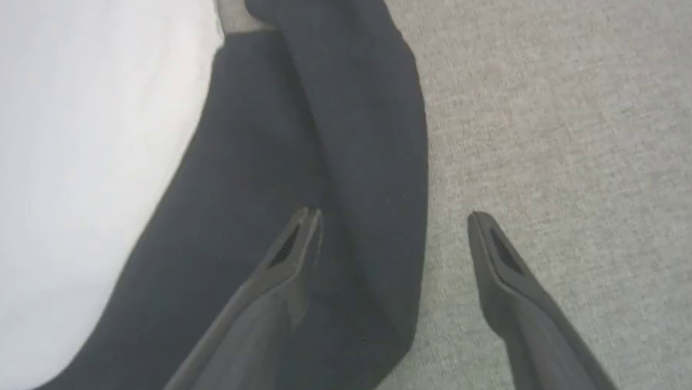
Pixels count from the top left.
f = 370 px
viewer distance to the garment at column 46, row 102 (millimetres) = 171
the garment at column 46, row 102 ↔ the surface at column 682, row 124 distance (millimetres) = 279
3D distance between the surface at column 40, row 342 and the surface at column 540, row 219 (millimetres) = 195
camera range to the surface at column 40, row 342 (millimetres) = 143
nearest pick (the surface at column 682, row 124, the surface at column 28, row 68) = surface at column 682, row 124
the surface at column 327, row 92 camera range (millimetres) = 160
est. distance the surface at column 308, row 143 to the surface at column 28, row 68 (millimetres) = 138
